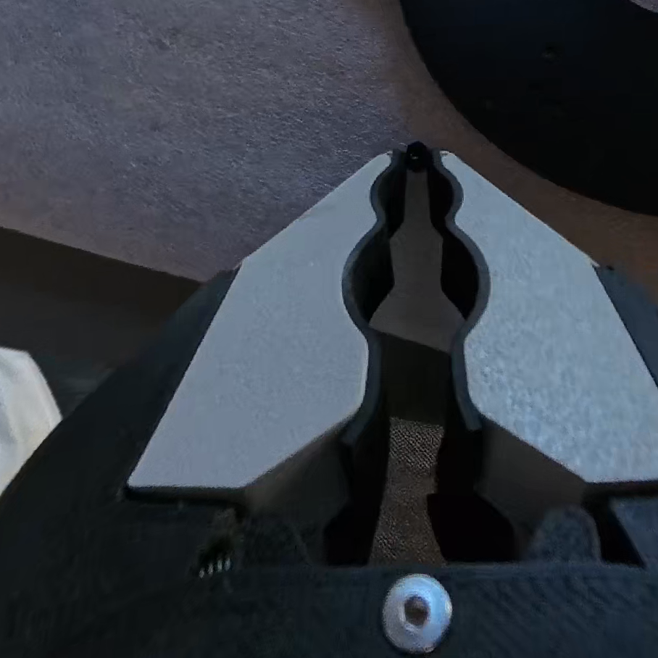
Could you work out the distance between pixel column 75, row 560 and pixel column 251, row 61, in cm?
approximately 13.2 cm
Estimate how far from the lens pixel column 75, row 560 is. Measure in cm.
approximately 6.9 cm
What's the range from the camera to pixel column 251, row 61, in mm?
approximately 158 mm
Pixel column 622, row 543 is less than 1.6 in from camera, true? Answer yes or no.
no
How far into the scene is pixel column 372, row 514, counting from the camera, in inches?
approximately 5.9 in
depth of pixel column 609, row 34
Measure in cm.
approximately 13.8 cm
